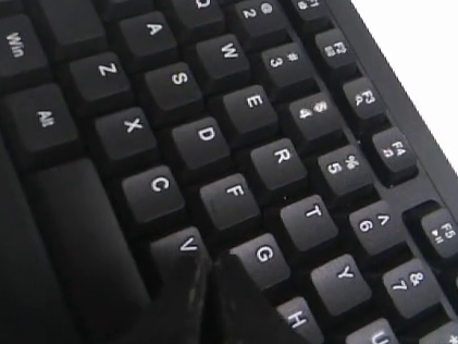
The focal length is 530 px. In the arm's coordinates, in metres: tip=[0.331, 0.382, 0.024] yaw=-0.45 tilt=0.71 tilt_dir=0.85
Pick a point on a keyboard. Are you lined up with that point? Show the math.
Keyboard: pixel (144, 100)
Where the gripper would land, going straight down: (189, 325)
Gap right in the picture ≈ -0.013 m
Gap up in the picture ≈ 0.062 m
Picture right, in the arm's axes = (cos(yaw), sin(yaw)) = (cos(-0.45), sin(-0.45)) = (0.900, -0.435)
Picture up, in the arm's axes = (-sin(yaw), cos(yaw)) = (0.435, 0.900)
Move = gap right * picture right + gap up * picture up = -0.013 * (0.900, -0.435) + 0.062 * (0.435, 0.900) = (0.015, 0.061) m
Goal = tip + move = (0.331, 0.382) + (0.015, 0.061) = (0.346, 0.443) m
Distance to move = sqrt(0.015^2 + 0.061^2) = 0.063 m
Lined up (within 0.02 m)? 0.063 >= 0.02, so no
